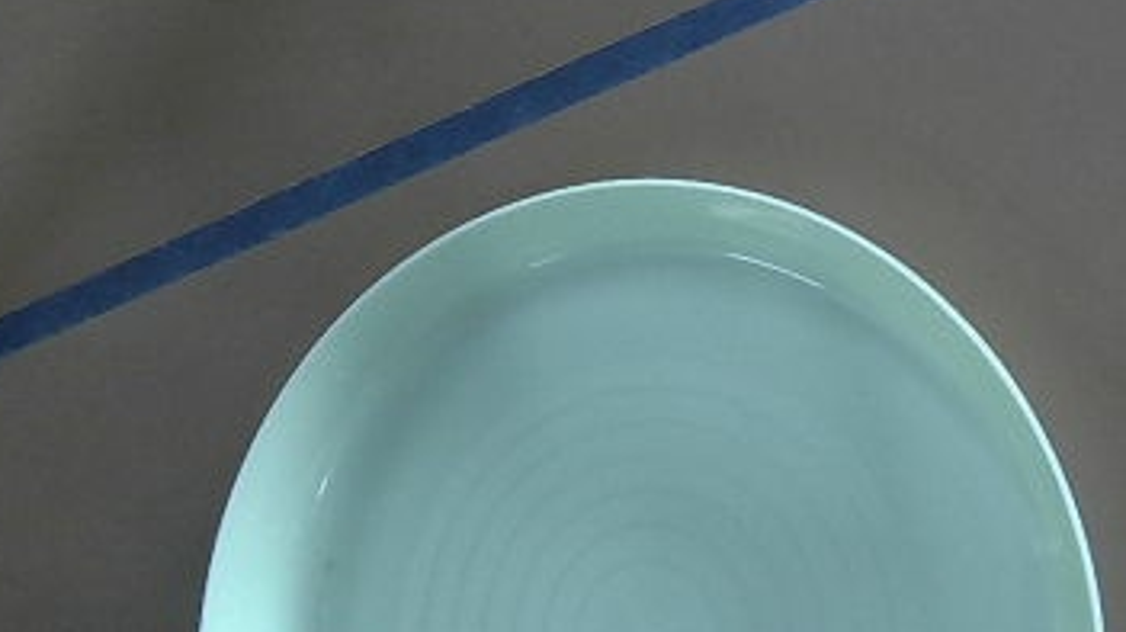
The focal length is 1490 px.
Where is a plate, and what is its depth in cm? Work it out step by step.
Pixel: (652, 543)
Edges: (219, 529), (1082, 529)
Size in pixels = 1082 - 219 = 863 px
Actual size ≈ 18.6 cm
Distance = focal length × actual size / size in pixels = 1490 × 18.6 / 863 = 32.1 cm
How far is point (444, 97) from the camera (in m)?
0.348
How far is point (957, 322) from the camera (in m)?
0.306
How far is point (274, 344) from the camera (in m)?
0.348
